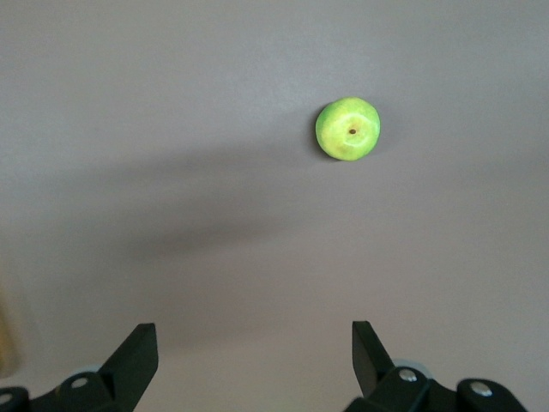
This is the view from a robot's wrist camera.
[request] Report the distance the green apple lies ahead of the fingertips along the gripper's heading.
[reply] Approximately 26.4 cm.
[request] The gripper needs to line up with the green apple; what side-to-side move does that take?
[reply] Right 10.2 cm.
